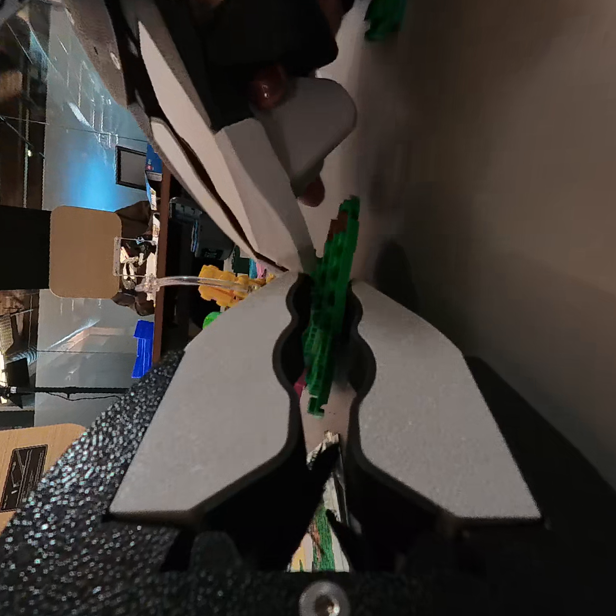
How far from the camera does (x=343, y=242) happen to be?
0.13 m

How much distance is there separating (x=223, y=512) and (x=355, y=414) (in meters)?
0.03

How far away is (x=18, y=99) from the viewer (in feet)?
11.53

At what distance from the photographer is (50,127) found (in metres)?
3.58

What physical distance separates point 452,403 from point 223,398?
0.146 ft

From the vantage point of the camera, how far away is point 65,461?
0.07 metres

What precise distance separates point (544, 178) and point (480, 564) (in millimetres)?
78

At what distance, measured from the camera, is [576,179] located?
8.4 cm

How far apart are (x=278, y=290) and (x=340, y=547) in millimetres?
122

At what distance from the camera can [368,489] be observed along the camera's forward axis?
0.07 m

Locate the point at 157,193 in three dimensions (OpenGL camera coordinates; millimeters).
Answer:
(-645, 495, -1857)

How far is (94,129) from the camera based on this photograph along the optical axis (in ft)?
12.04

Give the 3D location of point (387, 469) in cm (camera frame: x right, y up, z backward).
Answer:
(1.3, -2.6, -6.9)

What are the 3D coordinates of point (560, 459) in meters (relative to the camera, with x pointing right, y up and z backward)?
(0.043, -0.026, -0.070)

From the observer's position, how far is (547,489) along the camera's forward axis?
6.6cm

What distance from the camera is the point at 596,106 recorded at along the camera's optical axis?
8.1 cm
